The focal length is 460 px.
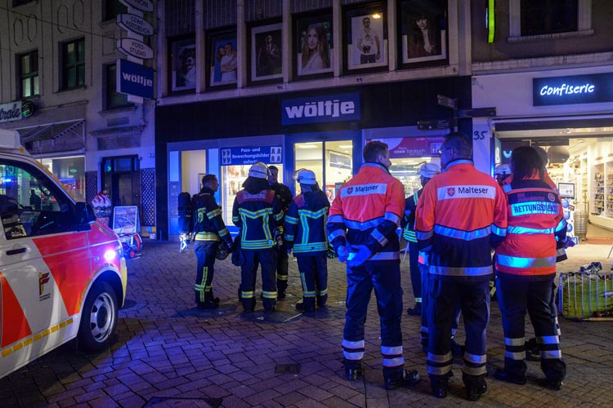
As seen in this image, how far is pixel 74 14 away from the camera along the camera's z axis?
17844 mm

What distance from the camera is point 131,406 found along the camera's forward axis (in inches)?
148

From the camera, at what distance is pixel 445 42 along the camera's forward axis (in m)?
12.5

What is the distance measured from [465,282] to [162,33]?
15211mm

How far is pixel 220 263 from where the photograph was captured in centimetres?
1102

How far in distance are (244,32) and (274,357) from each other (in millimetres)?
12476

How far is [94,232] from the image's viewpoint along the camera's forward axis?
4.95m

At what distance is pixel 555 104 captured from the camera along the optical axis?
38.2 feet

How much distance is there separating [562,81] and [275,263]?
9.31 metres

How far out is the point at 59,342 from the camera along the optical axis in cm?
427

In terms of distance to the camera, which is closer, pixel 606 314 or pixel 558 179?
pixel 606 314

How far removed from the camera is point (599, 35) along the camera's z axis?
37.2 ft

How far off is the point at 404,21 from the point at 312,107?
351cm

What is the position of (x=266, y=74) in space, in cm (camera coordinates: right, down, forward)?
(-130, -417, 1489)

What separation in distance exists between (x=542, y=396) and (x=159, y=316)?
15.9 feet

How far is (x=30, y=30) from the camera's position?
19.2 m

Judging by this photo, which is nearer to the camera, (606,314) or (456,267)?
(456,267)

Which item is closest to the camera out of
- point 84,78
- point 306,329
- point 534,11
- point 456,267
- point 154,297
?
point 456,267

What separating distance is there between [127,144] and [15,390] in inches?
545

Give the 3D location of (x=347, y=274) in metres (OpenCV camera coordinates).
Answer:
(0.39, 0.66, 4.35)

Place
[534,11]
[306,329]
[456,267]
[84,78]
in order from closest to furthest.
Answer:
[456,267]
[306,329]
[534,11]
[84,78]

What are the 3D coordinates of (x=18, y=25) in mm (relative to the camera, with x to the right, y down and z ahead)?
(-12253, -7595, 19672)

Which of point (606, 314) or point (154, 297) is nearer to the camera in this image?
point (606, 314)
